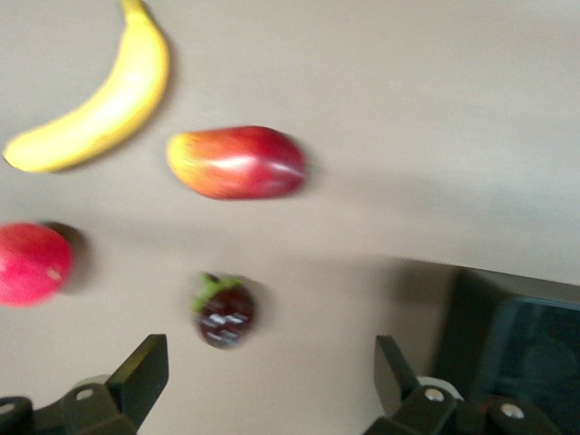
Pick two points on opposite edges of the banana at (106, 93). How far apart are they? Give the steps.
Real size ≈ 16.4 cm
Endpoints: (45, 172), (158, 29)
Size in the image = √((158 - 45)² + (172 - 29)²) = 182 px
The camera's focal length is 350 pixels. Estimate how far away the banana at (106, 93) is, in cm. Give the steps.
Distance = focal length × real size / size in the image = 350 × 16.4 / 182 = 31.5 cm
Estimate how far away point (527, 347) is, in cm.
36.1
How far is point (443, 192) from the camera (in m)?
0.339
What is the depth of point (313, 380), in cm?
37.8
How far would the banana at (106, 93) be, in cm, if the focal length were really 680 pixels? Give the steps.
Distance = focal length × real size / size in the image = 680 × 16.4 / 182 = 61.3 cm
